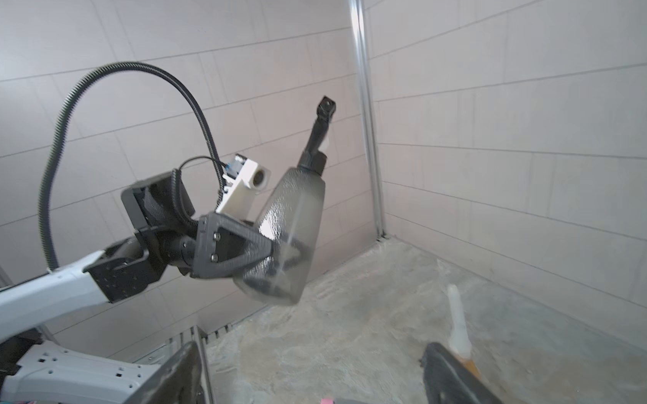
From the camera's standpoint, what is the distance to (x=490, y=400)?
0.223ft

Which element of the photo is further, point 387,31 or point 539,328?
point 387,31

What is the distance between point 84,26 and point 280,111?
0.447 m

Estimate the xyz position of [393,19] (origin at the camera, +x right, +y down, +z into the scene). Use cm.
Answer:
(18.2, -44.5, 69.5)

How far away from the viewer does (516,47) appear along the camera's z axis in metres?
0.498

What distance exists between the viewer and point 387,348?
577 millimetres

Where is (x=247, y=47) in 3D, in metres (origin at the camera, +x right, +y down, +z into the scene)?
(-0.202, -0.376, 0.673)

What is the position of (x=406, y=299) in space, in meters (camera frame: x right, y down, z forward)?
(0.217, 0.244, 0.692)

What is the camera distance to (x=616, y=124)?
42.9 cm

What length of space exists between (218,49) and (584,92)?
2.430ft

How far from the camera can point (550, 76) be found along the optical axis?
0.474 metres

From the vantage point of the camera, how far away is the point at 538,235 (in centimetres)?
57.5

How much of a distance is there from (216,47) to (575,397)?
0.972 metres

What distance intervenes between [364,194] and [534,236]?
20.15 inches

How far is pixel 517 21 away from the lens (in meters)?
0.484

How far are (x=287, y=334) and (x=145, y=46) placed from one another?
725 mm

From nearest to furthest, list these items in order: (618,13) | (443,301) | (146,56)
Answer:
(618,13)
(146,56)
(443,301)

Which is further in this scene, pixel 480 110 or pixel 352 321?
pixel 352 321

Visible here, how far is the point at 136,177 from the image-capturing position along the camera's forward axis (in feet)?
1.989

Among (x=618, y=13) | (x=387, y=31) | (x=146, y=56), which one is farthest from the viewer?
(x=387, y=31)

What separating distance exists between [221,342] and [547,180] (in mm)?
832

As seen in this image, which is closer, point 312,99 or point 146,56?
point 146,56

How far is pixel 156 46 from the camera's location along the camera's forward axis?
1.889 feet
